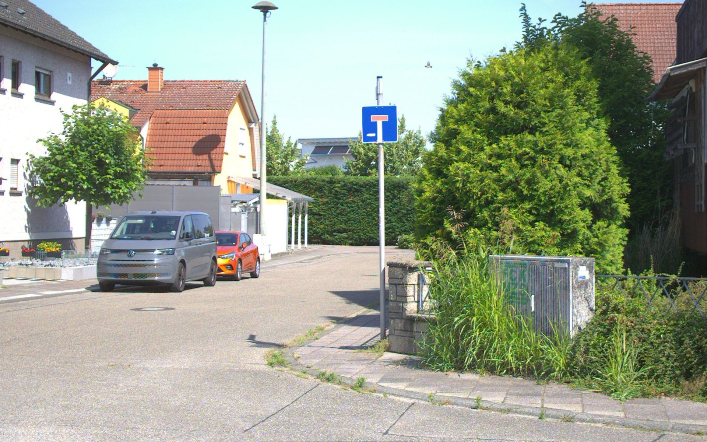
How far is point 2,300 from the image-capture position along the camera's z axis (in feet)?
80.1

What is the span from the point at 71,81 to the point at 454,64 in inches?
786

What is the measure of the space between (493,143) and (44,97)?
22.7 m

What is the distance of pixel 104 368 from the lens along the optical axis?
42.8ft

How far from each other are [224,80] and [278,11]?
944 cm

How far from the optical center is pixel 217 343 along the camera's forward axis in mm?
16274

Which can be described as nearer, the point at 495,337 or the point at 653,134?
the point at 495,337

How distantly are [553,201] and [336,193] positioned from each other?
59680 mm

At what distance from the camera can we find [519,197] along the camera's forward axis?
668 inches

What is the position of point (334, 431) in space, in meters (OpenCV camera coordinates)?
(-0.12, 1.53, 9.06)

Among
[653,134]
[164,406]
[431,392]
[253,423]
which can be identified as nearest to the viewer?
[253,423]

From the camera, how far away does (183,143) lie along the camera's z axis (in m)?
59.4

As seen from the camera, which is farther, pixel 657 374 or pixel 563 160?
pixel 563 160

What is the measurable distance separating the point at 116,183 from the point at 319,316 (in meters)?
16.6

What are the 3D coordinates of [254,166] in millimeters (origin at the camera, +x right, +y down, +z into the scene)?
(-5015, -2564, 65509)

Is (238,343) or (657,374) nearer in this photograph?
(657,374)

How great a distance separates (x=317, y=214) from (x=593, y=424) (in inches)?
2297

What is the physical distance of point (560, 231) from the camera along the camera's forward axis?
17.1m

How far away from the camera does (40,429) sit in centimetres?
912

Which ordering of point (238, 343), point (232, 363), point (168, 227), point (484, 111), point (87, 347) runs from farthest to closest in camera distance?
point (168, 227) → point (484, 111) → point (238, 343) → point (87, 347) → point (232, 363)

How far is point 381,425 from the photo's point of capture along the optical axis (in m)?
9.31

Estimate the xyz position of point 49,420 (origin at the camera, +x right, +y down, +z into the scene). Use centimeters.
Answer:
(-227, 153, 950)

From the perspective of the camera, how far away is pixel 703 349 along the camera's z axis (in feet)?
34.5
